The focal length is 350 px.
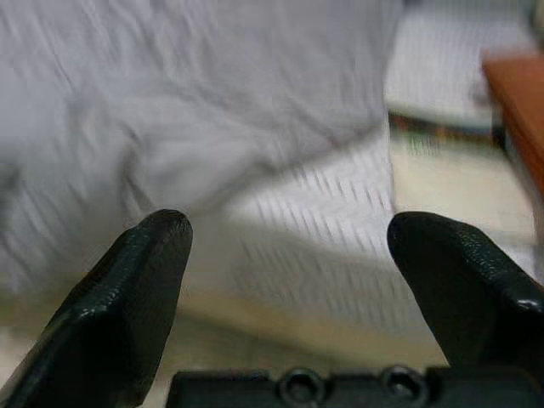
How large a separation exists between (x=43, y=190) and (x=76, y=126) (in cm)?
8.1

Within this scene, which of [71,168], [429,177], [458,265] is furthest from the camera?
[429,177]

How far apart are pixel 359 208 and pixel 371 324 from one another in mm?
177

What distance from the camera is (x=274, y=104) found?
479 mm

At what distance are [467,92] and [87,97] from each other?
2.136ft

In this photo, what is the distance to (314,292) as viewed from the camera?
472mm

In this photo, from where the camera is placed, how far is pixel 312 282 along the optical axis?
0.460 metres

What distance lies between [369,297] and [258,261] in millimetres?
152

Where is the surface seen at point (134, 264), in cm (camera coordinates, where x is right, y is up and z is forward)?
(-2.7, -1.3, 6.8)

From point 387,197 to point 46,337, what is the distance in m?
0.439

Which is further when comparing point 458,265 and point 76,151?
point 76,151

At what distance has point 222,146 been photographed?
0.422 metres

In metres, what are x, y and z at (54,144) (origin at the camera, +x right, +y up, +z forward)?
(-0.244, 0.064, 0.390)

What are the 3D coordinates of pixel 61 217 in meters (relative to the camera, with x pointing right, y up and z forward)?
(-0.235, -0.018, 0.386)

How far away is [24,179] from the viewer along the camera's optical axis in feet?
1.297

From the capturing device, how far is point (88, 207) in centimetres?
38.2

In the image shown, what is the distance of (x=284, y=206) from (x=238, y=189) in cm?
6.1

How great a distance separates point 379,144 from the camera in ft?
1.719

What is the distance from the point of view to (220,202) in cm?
41.8

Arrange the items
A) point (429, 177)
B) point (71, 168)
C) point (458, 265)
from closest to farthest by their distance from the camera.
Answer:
1. point (458, 265)
2. point (71, 168)
3. point (429, 177)

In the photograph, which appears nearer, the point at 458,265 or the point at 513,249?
the point at 458,265

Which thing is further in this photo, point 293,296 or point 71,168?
point 293,296

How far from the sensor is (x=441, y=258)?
78 millimetres
